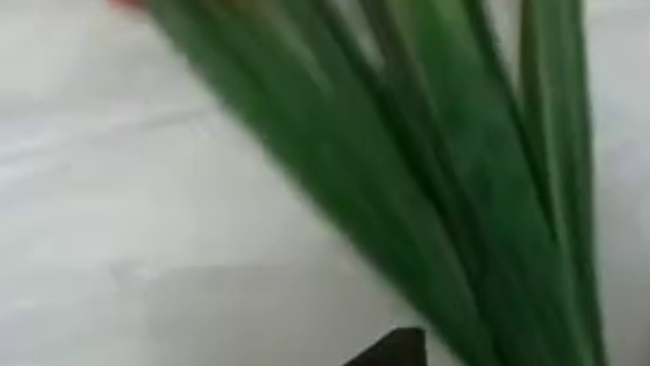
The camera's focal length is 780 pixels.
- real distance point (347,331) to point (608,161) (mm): 48
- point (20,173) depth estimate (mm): 123
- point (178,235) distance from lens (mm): 120
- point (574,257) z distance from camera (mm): 115
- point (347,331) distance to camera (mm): 118
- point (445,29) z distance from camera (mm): 117
